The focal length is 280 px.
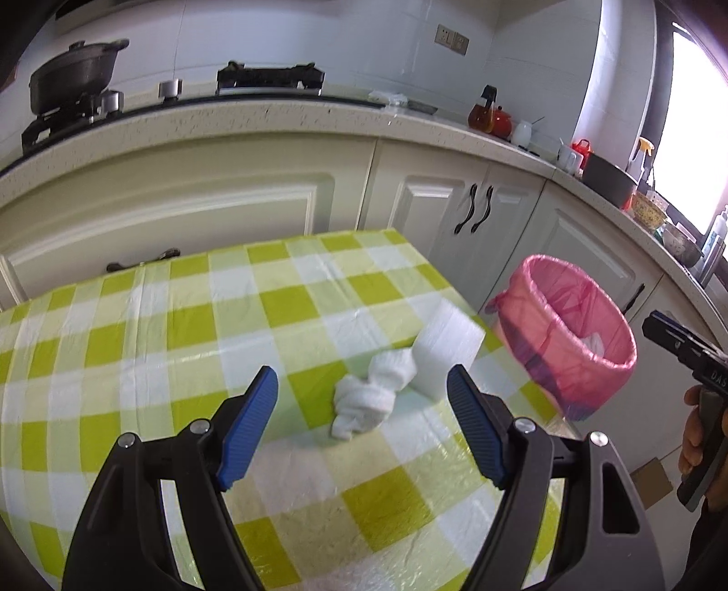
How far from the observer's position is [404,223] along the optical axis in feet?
1.752

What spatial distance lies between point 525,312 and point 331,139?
0.347 m

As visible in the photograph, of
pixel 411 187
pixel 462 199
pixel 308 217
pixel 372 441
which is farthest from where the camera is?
pixel 462 199

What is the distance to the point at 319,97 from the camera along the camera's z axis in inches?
13.58

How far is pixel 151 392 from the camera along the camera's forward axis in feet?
0.629

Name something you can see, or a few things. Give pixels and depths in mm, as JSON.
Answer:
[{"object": "checked bench", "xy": [137, 346], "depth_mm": 220}]

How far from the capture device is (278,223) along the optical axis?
15.99 inches

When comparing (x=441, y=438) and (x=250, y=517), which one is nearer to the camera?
(x=250, y=517)

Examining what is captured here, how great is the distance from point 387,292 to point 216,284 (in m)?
0.215

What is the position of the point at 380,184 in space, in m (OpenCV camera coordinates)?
(0.029, -0.193, 0.445)

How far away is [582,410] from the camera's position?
0.918 feet

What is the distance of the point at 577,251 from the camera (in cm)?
62.2

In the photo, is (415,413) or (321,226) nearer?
(415,413)

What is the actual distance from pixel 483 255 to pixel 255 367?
0.717 meters

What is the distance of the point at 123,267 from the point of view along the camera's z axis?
29.9 centimetres

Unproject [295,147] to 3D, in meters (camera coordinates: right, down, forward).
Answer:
(-0.090, -0.205, 0.331)

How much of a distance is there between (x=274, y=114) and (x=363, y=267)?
235mm

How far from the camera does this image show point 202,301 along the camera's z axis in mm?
284
